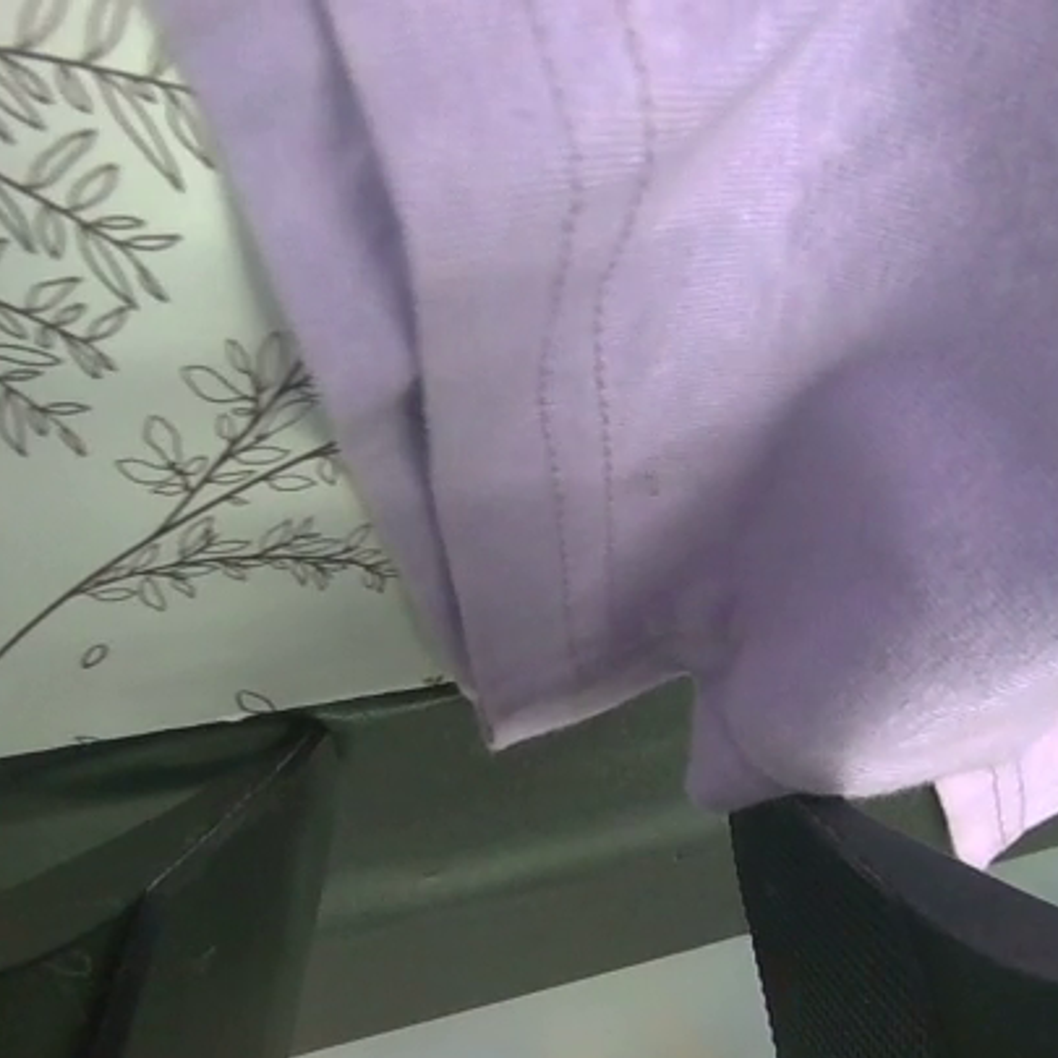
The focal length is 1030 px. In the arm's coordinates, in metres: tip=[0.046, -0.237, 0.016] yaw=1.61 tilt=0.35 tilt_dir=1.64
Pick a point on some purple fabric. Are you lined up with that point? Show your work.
Purple fabric: pixel (884, 367)
Going straight down, the gripper lands at: (516, 748)
Offset right in the image ≈ 0.037 m
Offset up in the image ≈ 0.066 m
Image right, in the arm's axes = (cos(yaw), sin(yaw)) = (cos(1.61), sin(1.61)) = (-0.039, 0.999)
Image up, in the arm's axes = (-sin(yaw), cos(yaw)) = (-0.999, -0.039)
Move = offset right × image right + offset up × image up = 0.037 × (-0.039, 0.999) + 0.066 × (-0.999, -0.039) = (-0.067, 0.034) m
Goal = tip + move = (0.046, -0.237) + (-0.067, 0.034) = (-0.021, -0.203) m
Length of the move = √((-0.067)² + 0.034²) = 0.075 m
Lined up (within 0.02 m)? 0.075 ≥ 0.02, so no
